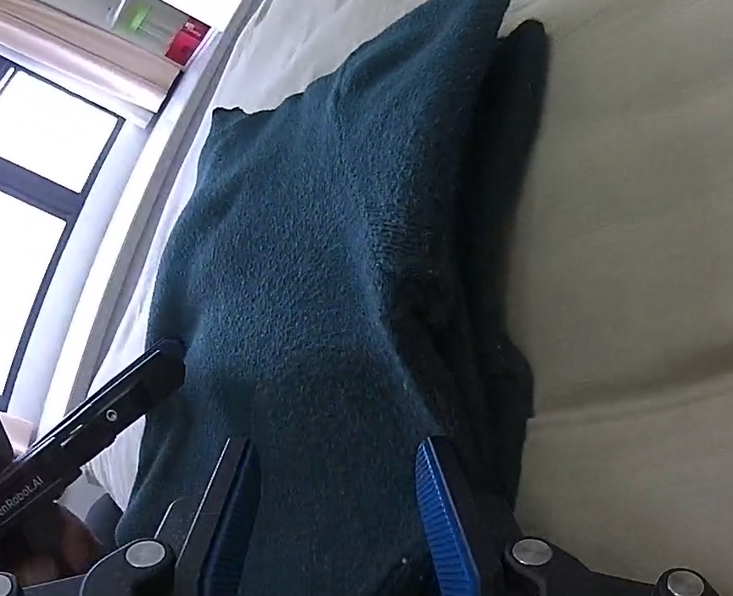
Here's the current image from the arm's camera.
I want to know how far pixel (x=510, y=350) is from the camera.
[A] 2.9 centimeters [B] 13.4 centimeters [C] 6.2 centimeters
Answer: B
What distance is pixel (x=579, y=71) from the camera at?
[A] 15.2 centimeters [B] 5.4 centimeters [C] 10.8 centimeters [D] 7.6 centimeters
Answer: A
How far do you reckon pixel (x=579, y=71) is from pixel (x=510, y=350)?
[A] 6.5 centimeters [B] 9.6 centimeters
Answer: B
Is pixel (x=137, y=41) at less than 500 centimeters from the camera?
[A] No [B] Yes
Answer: B
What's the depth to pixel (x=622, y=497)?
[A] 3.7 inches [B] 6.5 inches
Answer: A
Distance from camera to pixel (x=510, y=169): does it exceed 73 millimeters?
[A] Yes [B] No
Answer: A
